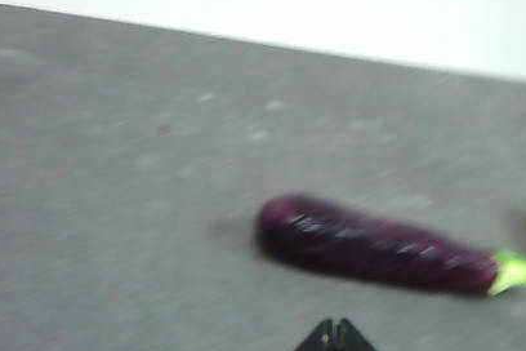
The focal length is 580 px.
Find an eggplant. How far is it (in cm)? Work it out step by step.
Pixel: (373, 245)
Edge pixels: (391, 284), (406, 222)
Size in pixels = sqrt((406 - 391)^2 + (284 - 222)^2) = 64 px
Real size: about 4.0 cm
Depth = focal length * real size / size in pixels = 580 * 4.0 / 64 = 36.2 cm
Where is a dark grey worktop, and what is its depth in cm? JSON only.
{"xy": [81, 234], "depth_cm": 34.0}
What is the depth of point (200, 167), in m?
0.433
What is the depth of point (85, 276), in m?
0.311
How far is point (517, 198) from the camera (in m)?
0.489
